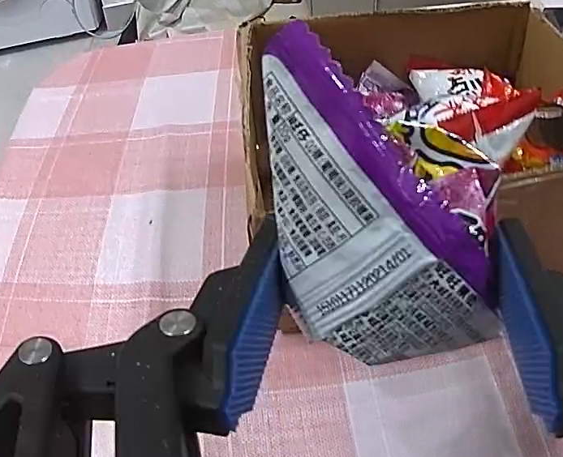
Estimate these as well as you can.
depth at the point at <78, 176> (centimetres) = 37.8
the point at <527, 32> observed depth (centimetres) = 29.1
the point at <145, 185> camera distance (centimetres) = 36.4
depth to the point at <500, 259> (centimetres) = 10.0
